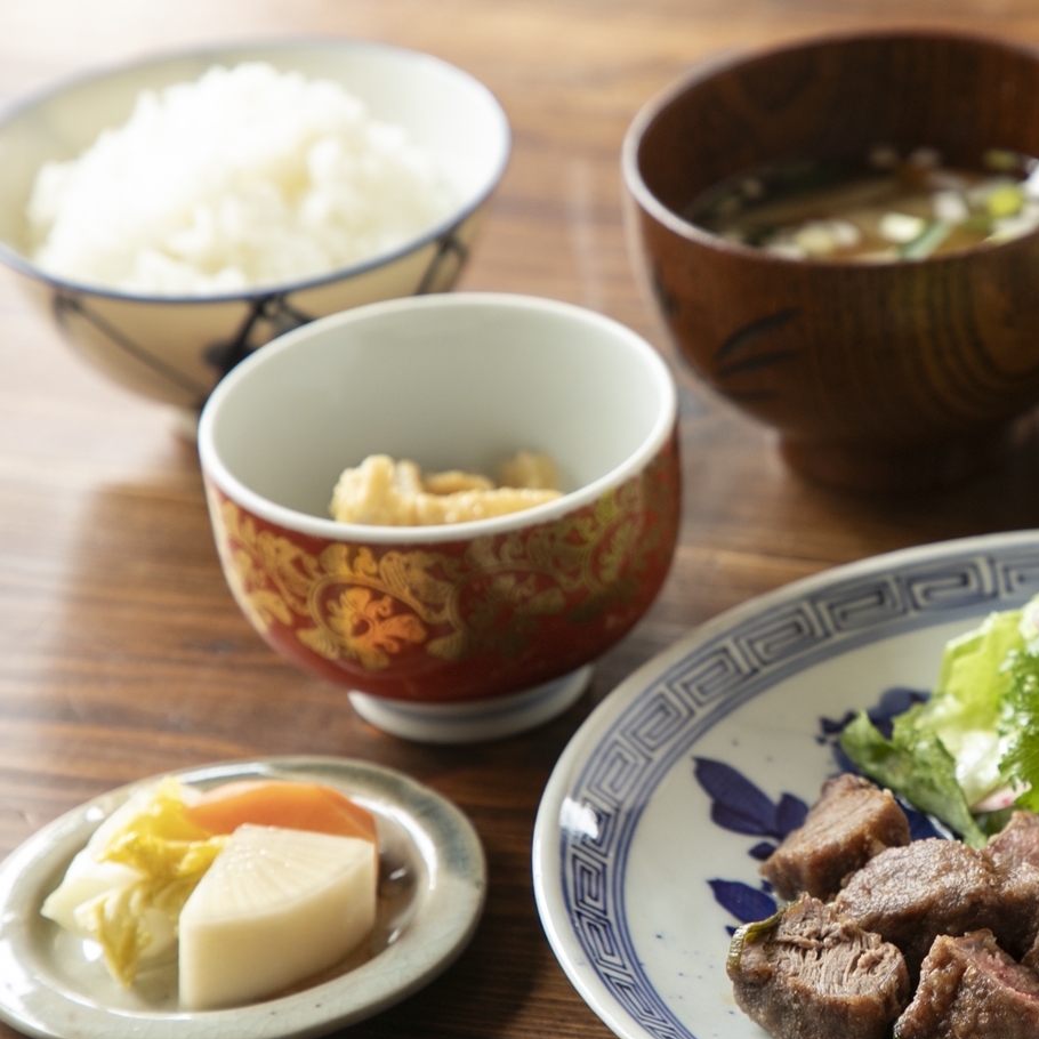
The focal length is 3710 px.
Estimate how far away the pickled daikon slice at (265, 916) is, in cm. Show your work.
Endpoints: (179, 916), (375, 916)
True span ≈ 4.1 cm
Span in pixels = 375 - 179 = 196 px
Distance = focal length * true span / span in pixels = 3710 * 4.1 / 196 = 77.6 cm
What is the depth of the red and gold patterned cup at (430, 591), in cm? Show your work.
Endpoints: (205, 497), (681, 497)
True span ≈ 10.7 cm
Span in pixels = 681 - 205 = 476 px
Distance = focal length * true span / span in pixels = 3710 * 10.7 / 476 = 83.4 cm
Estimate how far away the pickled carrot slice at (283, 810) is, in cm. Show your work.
Endpoints: (187, 810), (375, 824)
True span ≈ 4.0 cm
Span in pixels = sqrt((375 - 187)^2 + (824 - 810)^2) = 189 px
Distance = focal length * true span / span in pixels = 3710 * 4.0 / 189 = 78.5 cm
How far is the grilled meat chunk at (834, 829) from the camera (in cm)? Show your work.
Endpoints: (770, 882), (892, 794)
True span ≈ 3.2 cm
Span in pixels = sqrt((892 - 770)^2 + (882 - 794)^2) = 150 px
Distance = focal length * true span / span in pixels = 3710 * 3.2 / 150 = 79.1 cm
